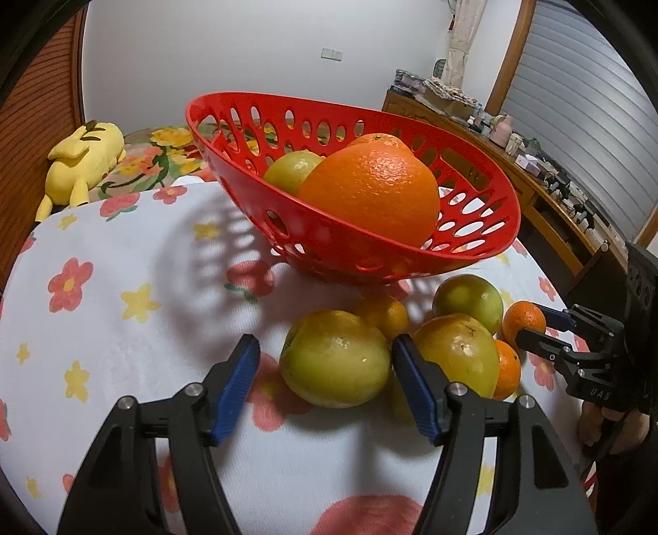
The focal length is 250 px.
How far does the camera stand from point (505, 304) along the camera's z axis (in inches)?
8.64

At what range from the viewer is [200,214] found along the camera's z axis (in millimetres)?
202

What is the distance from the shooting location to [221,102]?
148mm

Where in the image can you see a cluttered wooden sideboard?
[535,173]

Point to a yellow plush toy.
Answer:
[82,161]

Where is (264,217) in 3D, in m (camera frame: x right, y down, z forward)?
(-0.027, -0.024, 0.104)

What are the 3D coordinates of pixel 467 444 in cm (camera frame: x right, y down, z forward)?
(3.9, 4.8, 5.1)

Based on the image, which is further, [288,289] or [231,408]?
[288,289]

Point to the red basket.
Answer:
(473,247)

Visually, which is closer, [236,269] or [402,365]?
[402,365]

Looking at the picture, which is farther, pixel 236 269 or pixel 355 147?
pixel 236 269

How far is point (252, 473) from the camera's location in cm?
9.3

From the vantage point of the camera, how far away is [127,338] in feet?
0.387

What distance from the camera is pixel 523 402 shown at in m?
0.059

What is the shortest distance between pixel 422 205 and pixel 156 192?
9.73 inches

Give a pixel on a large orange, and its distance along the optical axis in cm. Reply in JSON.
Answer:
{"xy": [370, 194], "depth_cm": 11.6}

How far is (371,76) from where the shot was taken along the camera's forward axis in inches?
64.68

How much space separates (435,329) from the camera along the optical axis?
119mm

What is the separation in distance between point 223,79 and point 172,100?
0.411 meters

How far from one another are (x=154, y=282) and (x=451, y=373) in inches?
7.49

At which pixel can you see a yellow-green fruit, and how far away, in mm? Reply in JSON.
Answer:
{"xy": [335, 358], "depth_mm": 102}

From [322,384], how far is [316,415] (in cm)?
3.9
